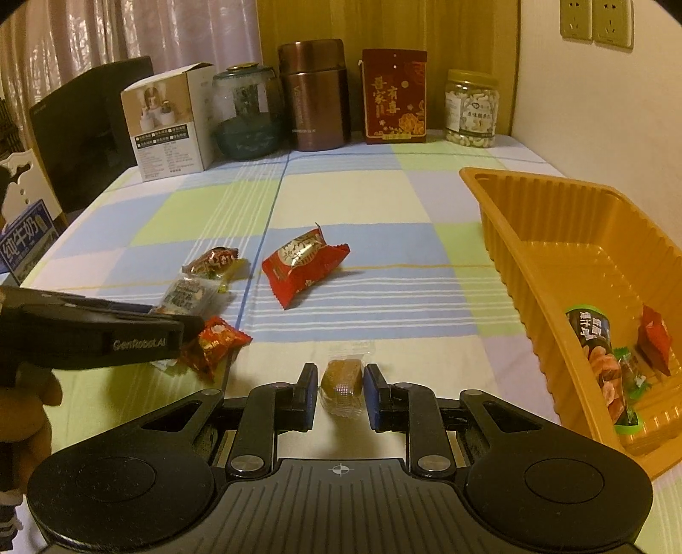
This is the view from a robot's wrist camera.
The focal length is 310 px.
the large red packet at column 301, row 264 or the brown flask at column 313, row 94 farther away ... the brown flask
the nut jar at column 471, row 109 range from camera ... 17 in
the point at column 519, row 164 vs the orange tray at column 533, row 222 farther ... the point at column 519, row 164
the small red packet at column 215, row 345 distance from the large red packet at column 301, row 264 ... 3 in
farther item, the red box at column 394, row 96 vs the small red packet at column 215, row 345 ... the red box
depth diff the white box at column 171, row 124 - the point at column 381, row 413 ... 13 in
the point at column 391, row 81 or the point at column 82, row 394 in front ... the point at column 82, row 394
